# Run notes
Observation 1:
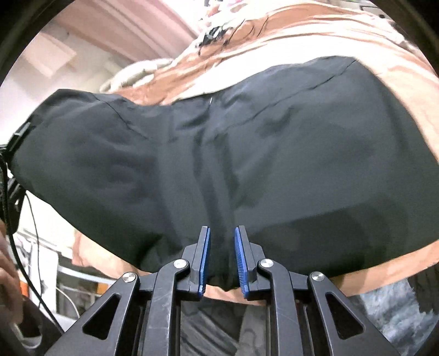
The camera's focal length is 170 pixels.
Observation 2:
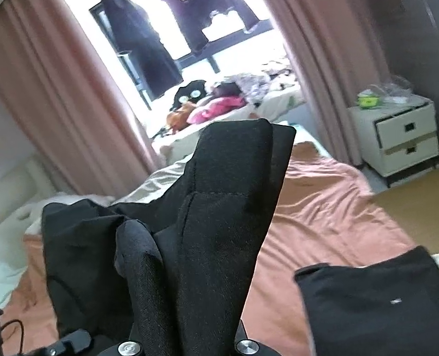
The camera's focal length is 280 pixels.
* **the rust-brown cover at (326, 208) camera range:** 82 cm
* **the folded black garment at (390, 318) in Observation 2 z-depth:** 33 cm
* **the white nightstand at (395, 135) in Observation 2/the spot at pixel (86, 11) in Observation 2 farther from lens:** The spot at pixel (86, 11) in Observation 2
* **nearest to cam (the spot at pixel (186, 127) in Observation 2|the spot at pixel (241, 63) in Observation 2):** The spot at pixel (186, 127) in Observation 2
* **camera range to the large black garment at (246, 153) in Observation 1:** 19 cm
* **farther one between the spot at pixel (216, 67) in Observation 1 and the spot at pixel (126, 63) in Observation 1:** The spot at pixel (126, 63) in Observation 1
